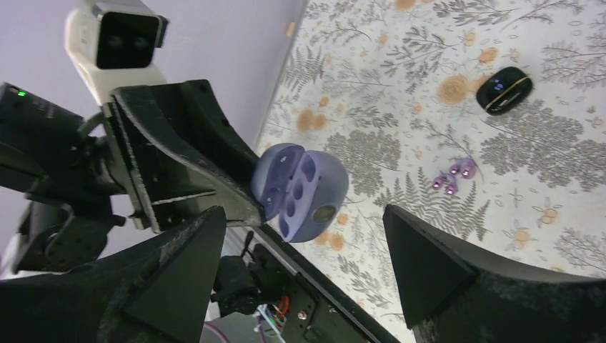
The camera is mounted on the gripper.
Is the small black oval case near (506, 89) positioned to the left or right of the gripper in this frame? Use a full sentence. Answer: The small black oval case near (506, 89) lies to the gripper's right.
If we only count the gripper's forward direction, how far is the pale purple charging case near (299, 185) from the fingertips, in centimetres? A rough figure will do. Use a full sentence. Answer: The forward distance from the fingertips along the gripper's axis to the pale purple charging case near (299, 185) is 3 centimetres.
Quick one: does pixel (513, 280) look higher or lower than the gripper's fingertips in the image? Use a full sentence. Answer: Pixel (513, 280) is lower in the image.
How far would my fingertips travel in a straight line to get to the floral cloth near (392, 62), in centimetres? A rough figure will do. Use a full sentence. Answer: The separation between the fingertips and the floral cloth near (392, 62) measures 41 centimetres.
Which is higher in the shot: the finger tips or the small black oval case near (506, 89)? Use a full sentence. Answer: In the shot, the small black oval case near (506, 89) appears higher than the finger tips.
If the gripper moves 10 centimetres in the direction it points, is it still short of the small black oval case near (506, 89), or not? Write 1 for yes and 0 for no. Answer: 1
